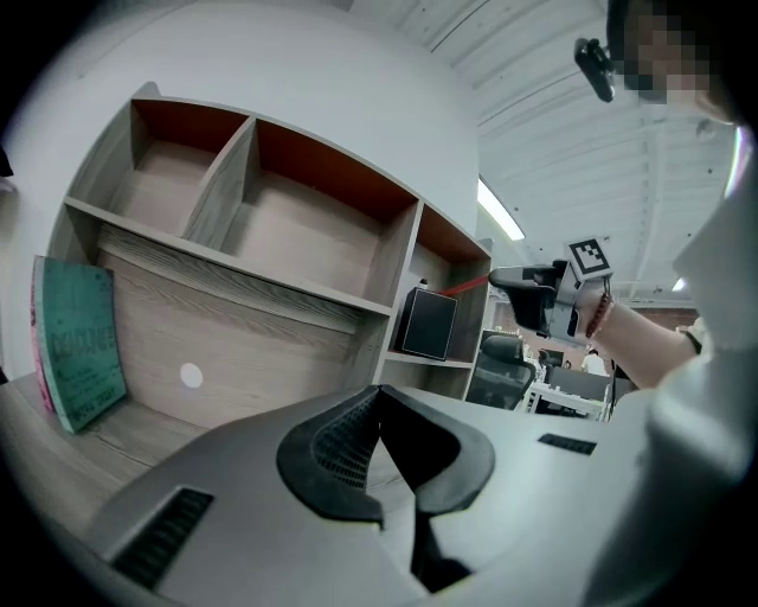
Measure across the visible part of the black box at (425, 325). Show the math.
Real size ≈ 11.4 cm
Edge pixels: (418, 355), (433, 293)
Size in the image = √((433 − 418)² + (355 − 293)²) = 64 px
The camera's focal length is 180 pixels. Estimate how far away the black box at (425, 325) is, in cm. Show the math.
Distance = focal length × real size / size in the image = 180 × 11.4 / 64 = 32.1 cm
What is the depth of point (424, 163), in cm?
47.5
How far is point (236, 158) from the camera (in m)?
0.180
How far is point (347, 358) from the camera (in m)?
0.359
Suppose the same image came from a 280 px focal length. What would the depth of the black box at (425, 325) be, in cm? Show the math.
Distance = focal length × real size / size in the image = 280 × 11.4 / 64 = 49.9 cm
